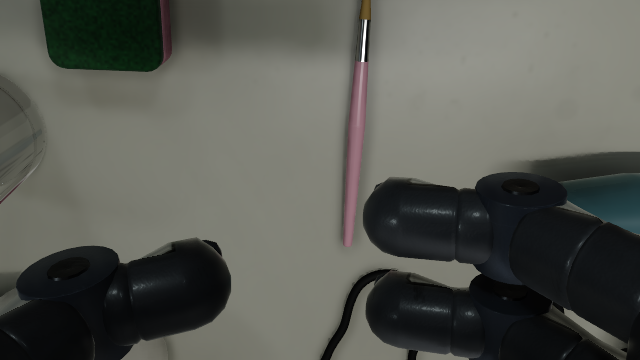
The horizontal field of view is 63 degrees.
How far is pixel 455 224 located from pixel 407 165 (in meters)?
0.22

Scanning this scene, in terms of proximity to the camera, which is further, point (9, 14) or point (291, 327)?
point (291, 327)

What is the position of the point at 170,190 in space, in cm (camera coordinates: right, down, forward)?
(-9.0, 0.6, 31.7)

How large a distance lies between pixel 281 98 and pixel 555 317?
0.22m

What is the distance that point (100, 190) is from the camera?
315 millimetres

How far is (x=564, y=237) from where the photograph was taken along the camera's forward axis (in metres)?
0.08

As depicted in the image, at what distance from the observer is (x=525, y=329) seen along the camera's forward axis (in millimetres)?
97

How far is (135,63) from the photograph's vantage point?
0.26m

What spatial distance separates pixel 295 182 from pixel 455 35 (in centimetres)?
12.4

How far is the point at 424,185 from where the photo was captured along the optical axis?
10.1cm

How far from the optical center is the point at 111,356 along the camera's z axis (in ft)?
0.33

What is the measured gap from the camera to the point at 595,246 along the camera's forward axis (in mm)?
80

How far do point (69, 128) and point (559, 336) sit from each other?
0.928ft

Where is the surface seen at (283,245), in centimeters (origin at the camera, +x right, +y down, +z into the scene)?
(-2.3, 4.2, 33.5)

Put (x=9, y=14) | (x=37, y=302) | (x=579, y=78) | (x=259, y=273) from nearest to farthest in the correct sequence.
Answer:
(x=37, y=302)
(x=9, y=14)
(x=579, y=78)
(x=259, y=273)

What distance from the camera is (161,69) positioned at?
28.8cm

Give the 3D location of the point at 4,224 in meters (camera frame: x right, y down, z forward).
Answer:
(-0.193, 0.027, 0.321)

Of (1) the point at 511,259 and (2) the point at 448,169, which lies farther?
(2) the point at 448,169

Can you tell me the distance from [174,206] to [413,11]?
7.09 inches

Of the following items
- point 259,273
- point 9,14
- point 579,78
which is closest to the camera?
point 9,14

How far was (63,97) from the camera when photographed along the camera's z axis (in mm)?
292

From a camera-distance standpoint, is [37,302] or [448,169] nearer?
[37,302]

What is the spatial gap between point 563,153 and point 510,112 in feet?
0.15
